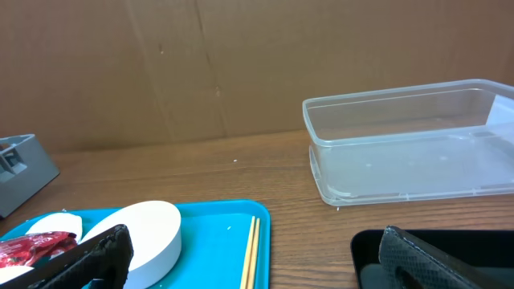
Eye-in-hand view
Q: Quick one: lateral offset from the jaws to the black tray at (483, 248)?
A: 21.8 centimeters right
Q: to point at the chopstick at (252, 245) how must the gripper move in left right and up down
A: 0.4 centimeters left / 17.6 centimeters down
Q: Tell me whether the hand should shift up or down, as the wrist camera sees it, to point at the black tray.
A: down
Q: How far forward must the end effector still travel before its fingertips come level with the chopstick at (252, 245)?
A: approximately 16.8 centimeters
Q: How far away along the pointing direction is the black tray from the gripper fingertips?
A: approximately 11.4 centimeters
